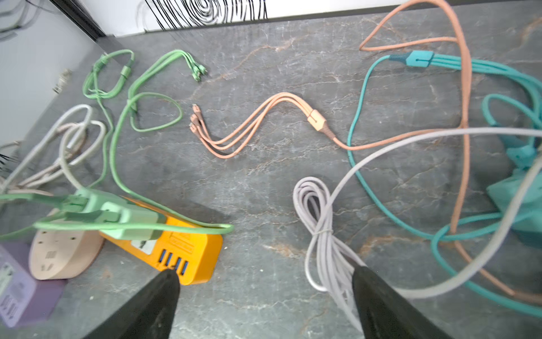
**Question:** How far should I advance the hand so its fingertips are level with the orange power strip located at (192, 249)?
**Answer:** 7.4 cm

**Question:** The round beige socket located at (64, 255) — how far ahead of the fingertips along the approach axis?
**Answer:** 11.0 cm

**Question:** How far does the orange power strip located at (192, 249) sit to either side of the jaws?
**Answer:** 7.1 cm to the left

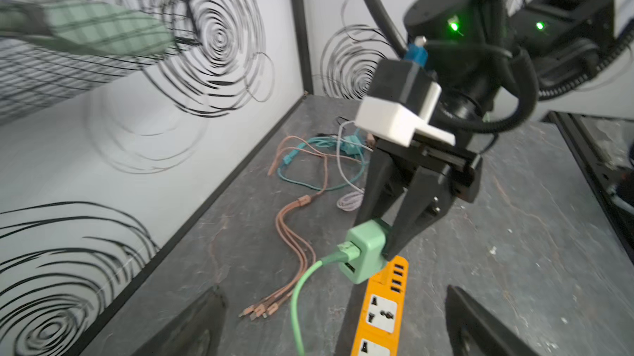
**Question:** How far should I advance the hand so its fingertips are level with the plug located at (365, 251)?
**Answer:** 7.7 cm

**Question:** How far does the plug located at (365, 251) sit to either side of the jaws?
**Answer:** 2.6 cm to the right

